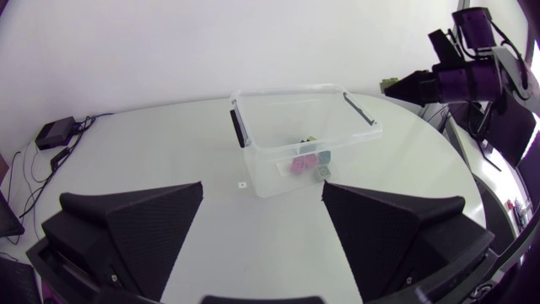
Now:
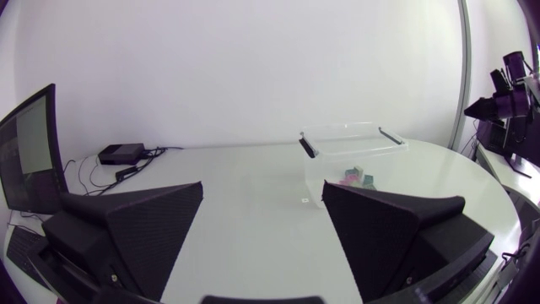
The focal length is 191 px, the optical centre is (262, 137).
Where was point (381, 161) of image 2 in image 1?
[342, 149]
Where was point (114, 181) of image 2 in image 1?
[50, 172]
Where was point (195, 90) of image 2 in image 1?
[115, 46]
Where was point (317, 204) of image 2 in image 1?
[256, 191]
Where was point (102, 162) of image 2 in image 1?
[40, 148]
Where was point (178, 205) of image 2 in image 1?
on the gripper
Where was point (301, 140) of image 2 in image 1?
[233, 113]
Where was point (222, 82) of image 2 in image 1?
[145, 31]
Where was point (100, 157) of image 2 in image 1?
[37, 143]
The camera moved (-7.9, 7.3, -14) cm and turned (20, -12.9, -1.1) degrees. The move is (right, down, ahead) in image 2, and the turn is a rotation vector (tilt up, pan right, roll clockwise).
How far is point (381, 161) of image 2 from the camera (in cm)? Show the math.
Match in image 1: (342, 149)
Lens distortion: too large to triangulate
Depth ≈ 40.9 cm
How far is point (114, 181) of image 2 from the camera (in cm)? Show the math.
Match in image 1: (50, 172)
Lens distortion: too large to triangulate
Depth ≈ 57.8 cm
